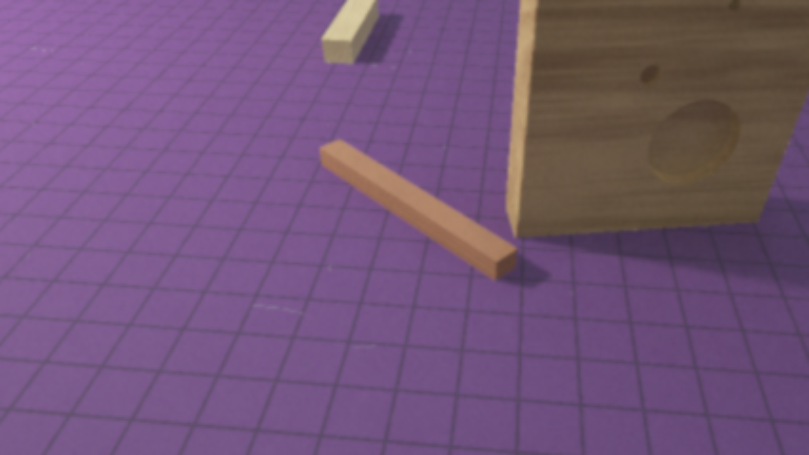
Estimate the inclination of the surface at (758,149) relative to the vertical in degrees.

0°

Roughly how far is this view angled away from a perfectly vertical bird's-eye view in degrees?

54°

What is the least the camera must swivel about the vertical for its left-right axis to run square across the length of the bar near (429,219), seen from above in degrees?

38°

